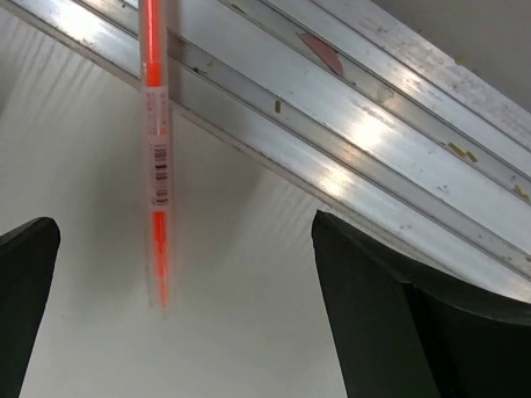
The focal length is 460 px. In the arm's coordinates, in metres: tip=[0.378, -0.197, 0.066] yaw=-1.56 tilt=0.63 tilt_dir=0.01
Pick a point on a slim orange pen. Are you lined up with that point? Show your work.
Slim orange pen: at (153, 34)
Spot straight below the gripper: (187, 188)
Gap right in the image ≈ -0.013 m
Gap up in the image ≈ 0.062 m
Image right, in the arm's axes = (cos(yaw), sin(yaw)) = (cos(-1.56), sin(-1.56)) = (0.011, -1.000)
Image up, in the arm's axes = (-sin(yaw), cos(yaw)) = (1.000, 0.011)
Move = gap right * image right + gap up * image up = -0.013 * (0.011, -1.000) + 0.062 * (1.000, 0.011) = (0.062, 0.014) m
New position = tip + move = (0.378, -0.197) + (0.062, 0.014) = (0.440, -0.183) m
Distance to move = sqrt(0.062^2 + 0.014^2) = 0.064 m
Lined up (within 0.02 m)? 0.064 >= 0.02, so no
